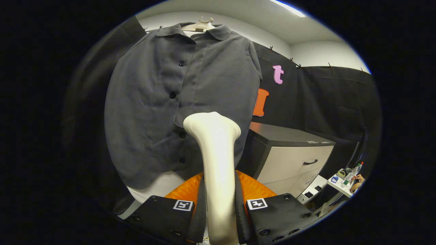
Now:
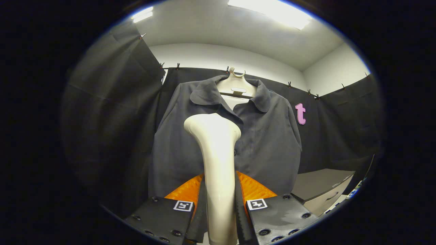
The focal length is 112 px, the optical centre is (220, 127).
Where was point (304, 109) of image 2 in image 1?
[282, 71]
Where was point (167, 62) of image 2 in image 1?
[150, 27]
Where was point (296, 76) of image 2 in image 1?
[283, 47]
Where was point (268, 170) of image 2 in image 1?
[218, 86]
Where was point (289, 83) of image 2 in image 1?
[270, 47]
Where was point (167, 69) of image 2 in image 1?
[148, 31]
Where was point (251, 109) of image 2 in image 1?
[207, 36]
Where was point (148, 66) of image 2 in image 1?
[132, 31]
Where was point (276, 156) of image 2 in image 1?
[229, 74]
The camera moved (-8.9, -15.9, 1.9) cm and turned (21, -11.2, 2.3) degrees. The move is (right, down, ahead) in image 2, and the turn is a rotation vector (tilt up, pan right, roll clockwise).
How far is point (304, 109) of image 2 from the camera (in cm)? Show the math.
Same point in image 1: (282, 71)
Lens distortion: too large to triangulate
Depth ≈ 111.6 cm
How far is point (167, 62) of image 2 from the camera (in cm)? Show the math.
Same point in image 1: (150, 27)
Lens distortion: too large to triangulate
Depth ≈ 182.0 cm
